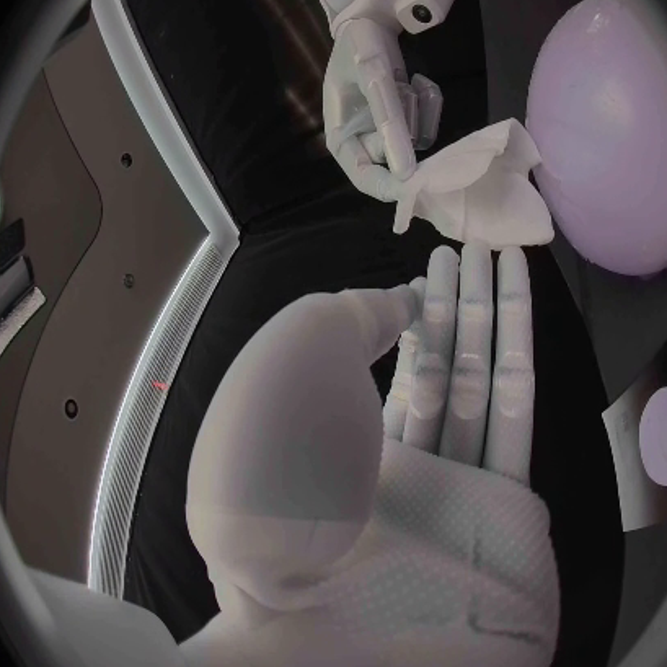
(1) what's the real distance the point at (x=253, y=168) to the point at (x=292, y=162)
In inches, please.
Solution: 10.9 inches
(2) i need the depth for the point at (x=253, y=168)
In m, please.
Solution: 1.170 meters
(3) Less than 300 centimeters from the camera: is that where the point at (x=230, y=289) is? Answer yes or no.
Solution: yes
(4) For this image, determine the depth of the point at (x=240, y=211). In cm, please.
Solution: 144.3 centimeters
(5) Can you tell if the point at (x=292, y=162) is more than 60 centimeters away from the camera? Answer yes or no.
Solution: yes
